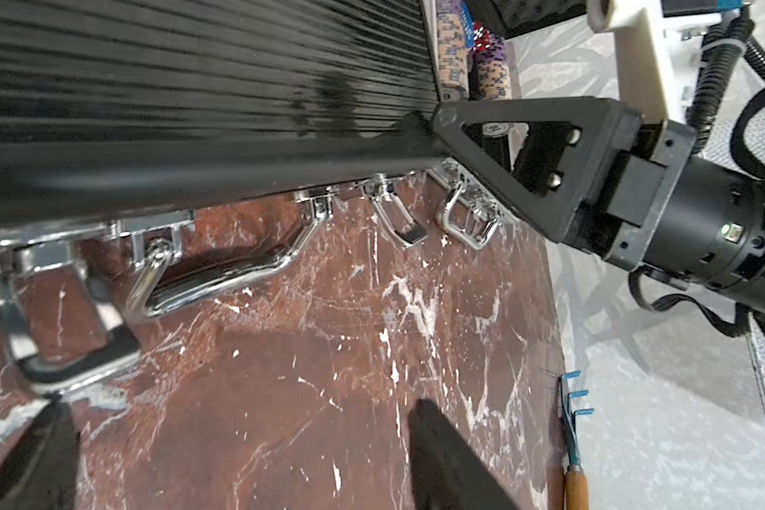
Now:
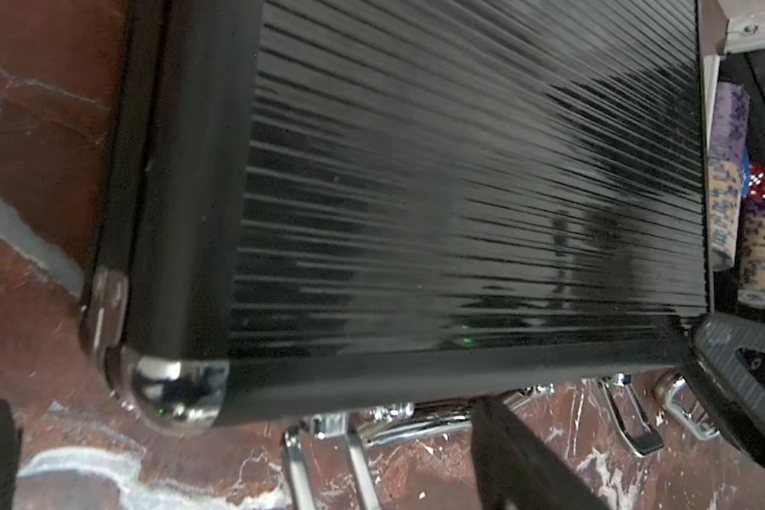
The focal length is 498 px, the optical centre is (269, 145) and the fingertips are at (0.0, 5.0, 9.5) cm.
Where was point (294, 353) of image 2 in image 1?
out of view
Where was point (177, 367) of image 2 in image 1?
out of view
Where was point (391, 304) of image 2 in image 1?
[64, 91]
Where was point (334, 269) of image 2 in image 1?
out of view
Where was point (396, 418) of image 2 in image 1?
[163, 264]
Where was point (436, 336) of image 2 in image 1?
[138, 127]
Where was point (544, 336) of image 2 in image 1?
[279, 133]
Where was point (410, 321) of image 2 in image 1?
[98, 111]
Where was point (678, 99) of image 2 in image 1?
out of view
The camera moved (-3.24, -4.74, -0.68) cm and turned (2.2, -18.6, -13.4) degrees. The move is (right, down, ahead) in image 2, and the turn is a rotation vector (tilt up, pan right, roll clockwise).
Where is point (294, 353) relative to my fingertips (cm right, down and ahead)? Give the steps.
In image 1: out of view, so can't triangulate
Depth ~ 10.4 cm
Right of the camera ~ 0.5 cm
Down from the camera ~ 4.1 cm
From the fingertips = (right, down, depth) - fingertips = (0.5, 4.1, 10.4) - (0.0, 5.0, 9.5) = (0.5, -0.9, 0.9) cm
If I closed now, would that point be between the fingertips? maybe
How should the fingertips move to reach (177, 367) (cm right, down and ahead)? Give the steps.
In image 1: out of view, so can't triangulate
Depth ~ 9.0 cm
Right of the camera ~ -1.7 cm
Down from the camera ~ 3.7 cm
From the fingertips = (right, down, depth) - fingertips = (-1.7, 3.7, 9.0) - (0.0, 5.0, 9.5) = (-1.7, -1.3, -0.5) cm
If I closed now, would that point be between the fingertips? maybe
